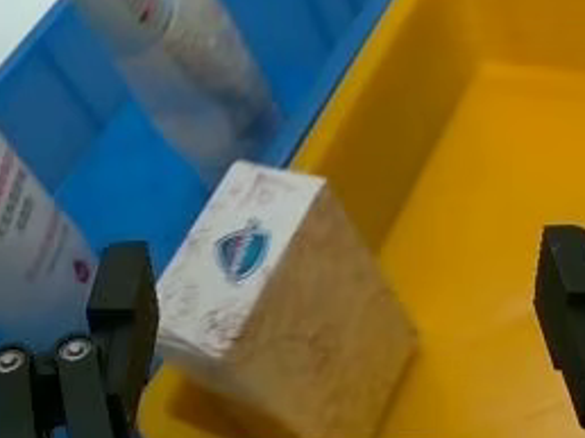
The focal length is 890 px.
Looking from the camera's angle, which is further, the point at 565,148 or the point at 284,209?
the point at 565,148

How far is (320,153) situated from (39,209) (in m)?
0.106

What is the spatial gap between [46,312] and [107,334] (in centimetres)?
17.6

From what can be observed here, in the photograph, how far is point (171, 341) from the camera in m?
0.235

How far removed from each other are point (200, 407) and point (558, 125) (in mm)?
197

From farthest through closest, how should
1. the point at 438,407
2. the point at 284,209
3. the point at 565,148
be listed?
1. the point at 565,148
2. the point at 438,407
3. the point at 284,209

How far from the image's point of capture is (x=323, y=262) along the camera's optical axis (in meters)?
0.261

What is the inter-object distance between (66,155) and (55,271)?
0.417 ft

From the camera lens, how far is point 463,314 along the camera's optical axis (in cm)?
33.9

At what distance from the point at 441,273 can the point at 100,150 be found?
0.196 m

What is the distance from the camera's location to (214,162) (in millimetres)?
370

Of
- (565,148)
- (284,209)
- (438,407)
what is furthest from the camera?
(565,148)

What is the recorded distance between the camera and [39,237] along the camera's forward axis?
0.326 meters

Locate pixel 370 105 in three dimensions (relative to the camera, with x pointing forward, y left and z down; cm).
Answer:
(34.3, -3.0, -4.4)

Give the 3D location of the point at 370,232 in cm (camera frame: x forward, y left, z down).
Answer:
(35.6, -3.1, 0.5)

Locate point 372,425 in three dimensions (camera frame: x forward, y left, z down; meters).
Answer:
(0.321, -0.029, 0.073)

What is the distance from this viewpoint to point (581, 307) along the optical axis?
164 mm

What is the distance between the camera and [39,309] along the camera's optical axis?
0.328 m

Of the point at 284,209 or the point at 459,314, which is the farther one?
the point at 459,314

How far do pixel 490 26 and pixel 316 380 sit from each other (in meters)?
0.187

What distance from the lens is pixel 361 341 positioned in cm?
29.5

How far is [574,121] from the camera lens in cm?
37.4
